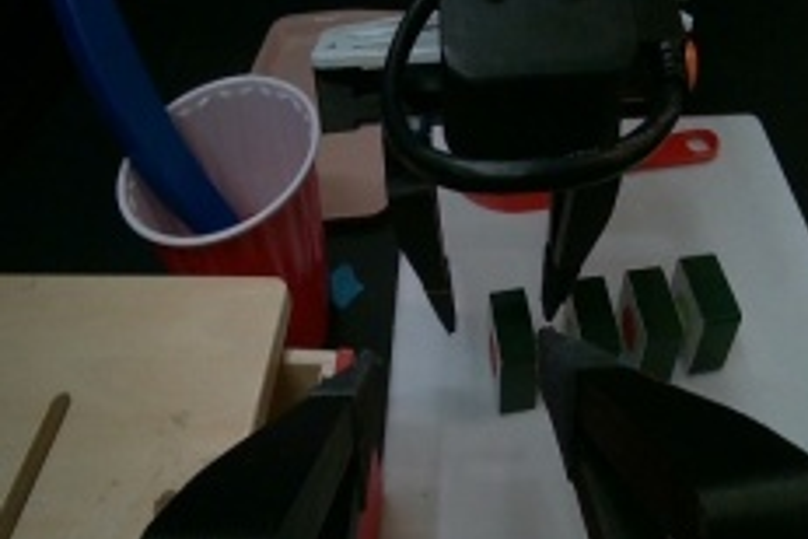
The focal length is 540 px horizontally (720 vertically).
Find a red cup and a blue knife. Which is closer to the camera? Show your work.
Red cup: pixel (218, 173), depth ≈ 30.5 cm
Blue knife: pixel (106, 50), depth ≈ 24.3 cm
Compare the depths: 24.3 < 30.5
Closer to the camera: blue knife
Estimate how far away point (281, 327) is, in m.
0.202
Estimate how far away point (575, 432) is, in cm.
12.3
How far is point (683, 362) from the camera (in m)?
0.288
